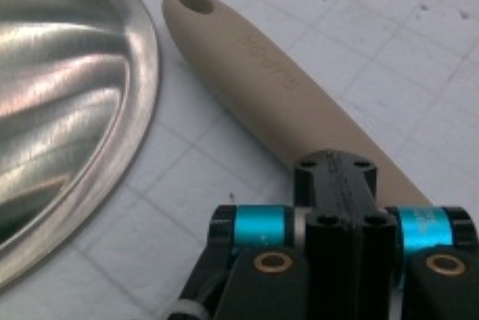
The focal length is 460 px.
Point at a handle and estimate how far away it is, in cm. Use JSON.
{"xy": [266, 90], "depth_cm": 10.4}
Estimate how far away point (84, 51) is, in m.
0.138
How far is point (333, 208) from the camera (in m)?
0.078
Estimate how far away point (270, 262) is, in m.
0.069
